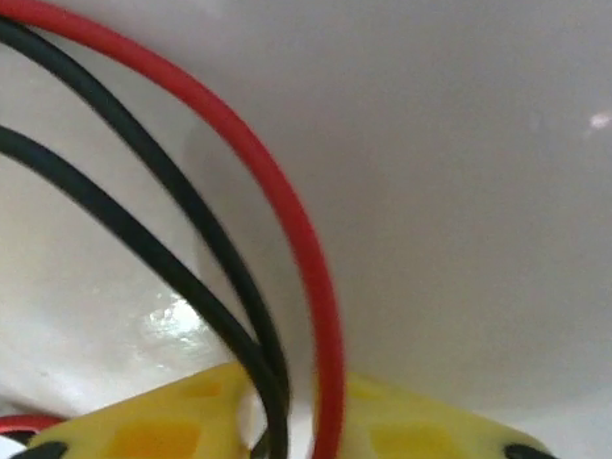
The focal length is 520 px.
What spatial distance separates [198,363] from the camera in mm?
93

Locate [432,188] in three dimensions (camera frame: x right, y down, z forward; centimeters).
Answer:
(1.6, -0.5, 6.8)

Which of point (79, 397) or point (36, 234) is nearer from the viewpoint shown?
point (36, 234)

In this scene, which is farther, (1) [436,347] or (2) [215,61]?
(1) [436,347]

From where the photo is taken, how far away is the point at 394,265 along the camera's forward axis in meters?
0.075

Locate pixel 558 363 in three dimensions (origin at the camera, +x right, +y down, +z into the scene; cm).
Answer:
(3.8, 2.0, 8.1)

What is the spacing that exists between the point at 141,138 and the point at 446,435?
0.056m

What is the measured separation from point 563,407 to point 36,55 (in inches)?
3.66

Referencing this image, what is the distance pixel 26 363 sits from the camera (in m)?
0.100

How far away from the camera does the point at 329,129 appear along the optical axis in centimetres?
6.5

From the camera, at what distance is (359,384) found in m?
0.083

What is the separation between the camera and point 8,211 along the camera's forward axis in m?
0.080

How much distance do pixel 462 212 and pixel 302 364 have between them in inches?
1.47

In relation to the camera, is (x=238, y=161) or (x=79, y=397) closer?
(x=238, y=161)

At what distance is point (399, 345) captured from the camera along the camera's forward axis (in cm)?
8.3

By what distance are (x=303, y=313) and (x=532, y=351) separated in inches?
1.37

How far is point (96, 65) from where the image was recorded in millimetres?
64
